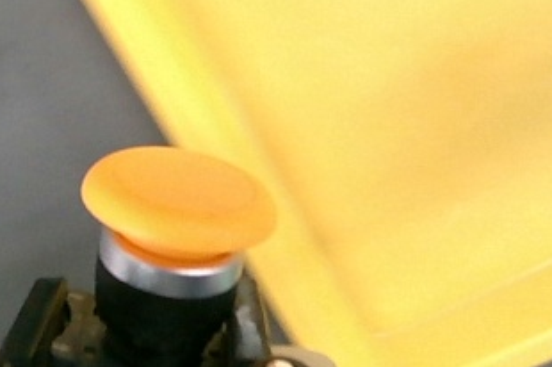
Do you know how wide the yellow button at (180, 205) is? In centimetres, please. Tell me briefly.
The width across the yellow button at (180, 205) works out to 3.8 centimetres.
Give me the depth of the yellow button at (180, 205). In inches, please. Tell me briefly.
The estimated depth of the yellow button at (180, 205) from the camera is 5.3 inches.
